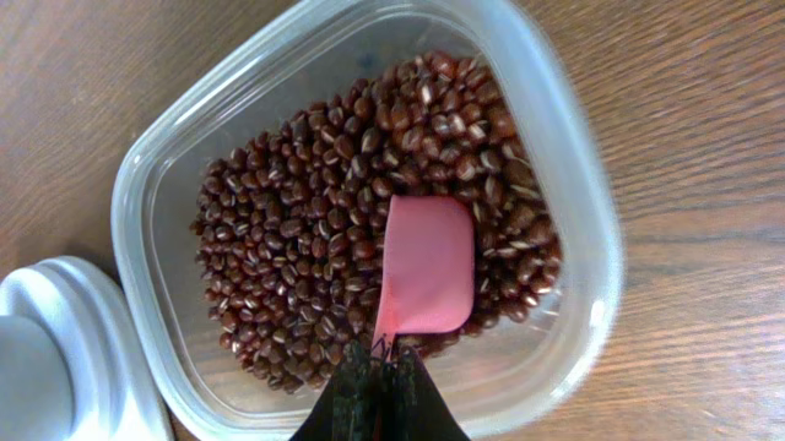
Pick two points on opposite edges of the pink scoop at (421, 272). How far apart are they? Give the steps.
Physical size ≈ 2.5 cm
Opposite edges: (382, 268), (472, 279)
Size in pixels = √((472 − 382)² + (279 − 268)²) = 91 px
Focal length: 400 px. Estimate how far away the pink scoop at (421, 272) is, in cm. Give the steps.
Distance = focal length × physical size ÷ size in pixels = 400 × 2.5 ÷ 91 = 11.0 cm
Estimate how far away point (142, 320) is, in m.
0.15
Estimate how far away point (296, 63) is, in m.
0.11
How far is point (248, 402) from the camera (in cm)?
14.7
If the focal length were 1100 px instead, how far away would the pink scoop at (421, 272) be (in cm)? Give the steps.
Distance = focal length × physical size ÷ size in pixels = 1100 × 2.5 ÷ 91 = 30.2 cm
